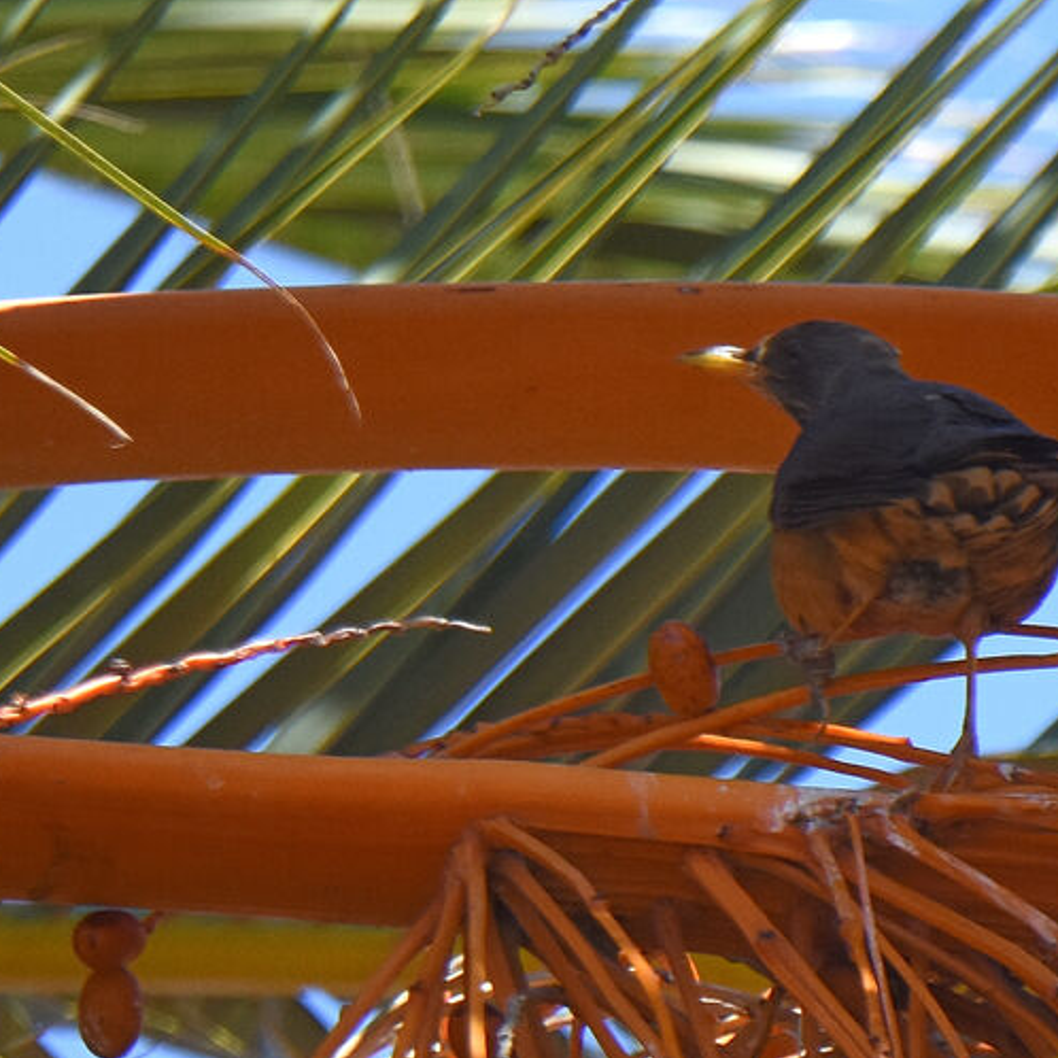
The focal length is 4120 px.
Q1. Please determine how far apart the perched bird seen at <901, 498> and the point at <710, 391> are. Report lengths in mm. Digits only.
A1. 73

Q2. How far is the perched bird seen at <901, 498> from me, looking through this camera, in mm? Digits only.
A2. 1097

Q3. Need depth of the point at <793, 846> from the camera. Report lengths in mm. Digits only.
A3. 860

Q4. In this picture, how far from the camera is the point at <188, 366>, in mm? Digits only.
A4. 1007

Q5. What's the depth to the point at <710, 391>, in mm? Digits only.
A5. 1049

Q6. I'm checking: the point at <430, 423> further than 800 millimeters from the camera? Write 1 for yes and 0 for no.
A6. 1

